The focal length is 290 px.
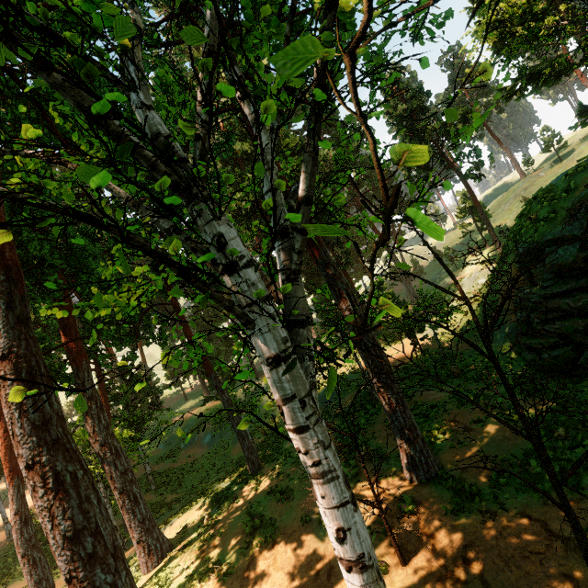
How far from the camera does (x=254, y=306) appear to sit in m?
4.21

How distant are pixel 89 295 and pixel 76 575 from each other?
54.0 feet

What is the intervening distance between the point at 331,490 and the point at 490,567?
6.08 m

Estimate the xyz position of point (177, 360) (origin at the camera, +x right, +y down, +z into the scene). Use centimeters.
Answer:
(-221, 127, 559)

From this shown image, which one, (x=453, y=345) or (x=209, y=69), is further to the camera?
(x=453, y=345)

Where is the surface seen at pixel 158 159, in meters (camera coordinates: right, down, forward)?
(-1.85, -1.84, 4.01)

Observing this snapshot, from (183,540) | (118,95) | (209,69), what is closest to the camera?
(118,95)

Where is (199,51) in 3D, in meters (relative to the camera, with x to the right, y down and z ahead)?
(-13.65, -35.10, 42.62)

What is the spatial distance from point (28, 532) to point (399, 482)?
525 inches

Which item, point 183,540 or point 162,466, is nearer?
point 183,540

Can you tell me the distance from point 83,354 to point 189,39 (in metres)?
15.3

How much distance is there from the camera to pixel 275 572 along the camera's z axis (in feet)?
29.3

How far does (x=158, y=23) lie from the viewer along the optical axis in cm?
1332

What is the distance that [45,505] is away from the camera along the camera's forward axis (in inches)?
247

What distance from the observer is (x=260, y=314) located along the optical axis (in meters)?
4.18

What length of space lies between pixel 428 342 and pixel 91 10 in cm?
2669

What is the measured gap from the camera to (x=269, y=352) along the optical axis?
4160 millimetres

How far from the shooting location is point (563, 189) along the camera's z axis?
14852 mm

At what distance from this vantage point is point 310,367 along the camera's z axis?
4.48 metres

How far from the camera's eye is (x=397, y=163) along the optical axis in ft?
4.02

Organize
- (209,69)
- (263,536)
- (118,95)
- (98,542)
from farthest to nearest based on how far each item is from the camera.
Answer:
(263,536)
(98,542)
(209,69)
(118,95)

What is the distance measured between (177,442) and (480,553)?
110 ft
